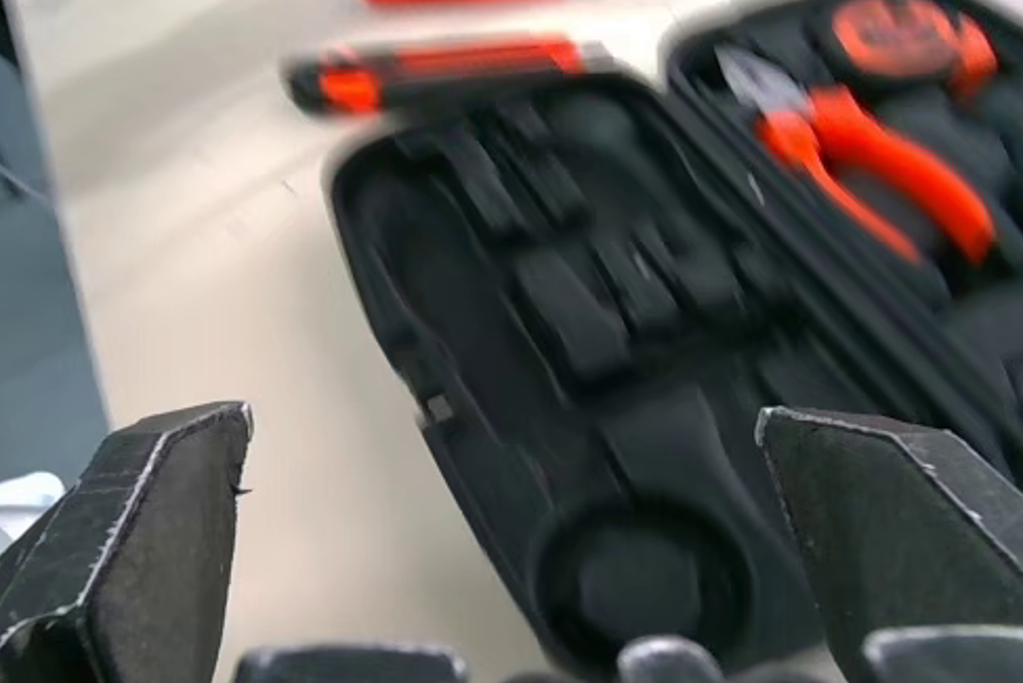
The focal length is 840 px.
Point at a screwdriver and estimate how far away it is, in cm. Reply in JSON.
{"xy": [381, 78], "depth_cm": 37.8}
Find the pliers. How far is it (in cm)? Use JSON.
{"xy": [809, 127], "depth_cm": 31.6}
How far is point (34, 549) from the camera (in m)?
0.06
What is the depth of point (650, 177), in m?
0.32
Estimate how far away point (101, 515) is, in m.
0.07
